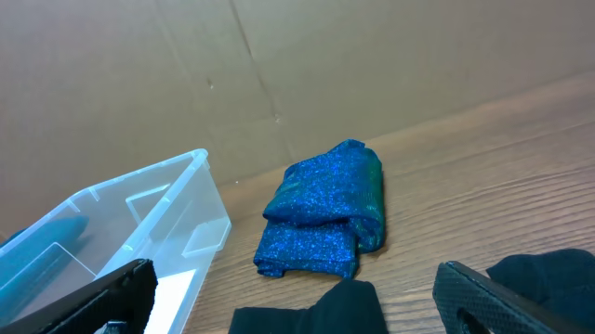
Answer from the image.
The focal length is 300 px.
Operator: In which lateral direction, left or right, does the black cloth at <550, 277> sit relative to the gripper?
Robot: Right.
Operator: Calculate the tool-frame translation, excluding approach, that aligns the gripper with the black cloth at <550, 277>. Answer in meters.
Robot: Right by 0.206 m / down by 0.112 m.
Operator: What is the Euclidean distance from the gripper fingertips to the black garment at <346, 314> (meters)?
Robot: Around 0.209 m.
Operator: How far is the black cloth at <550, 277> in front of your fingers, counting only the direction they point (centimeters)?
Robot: Around 11.2 cm.
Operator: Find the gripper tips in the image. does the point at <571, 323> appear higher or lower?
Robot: Lower.
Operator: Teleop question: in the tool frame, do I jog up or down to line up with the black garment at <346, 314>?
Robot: Down.
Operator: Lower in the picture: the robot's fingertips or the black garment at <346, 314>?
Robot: The black garment at <346, 314>.
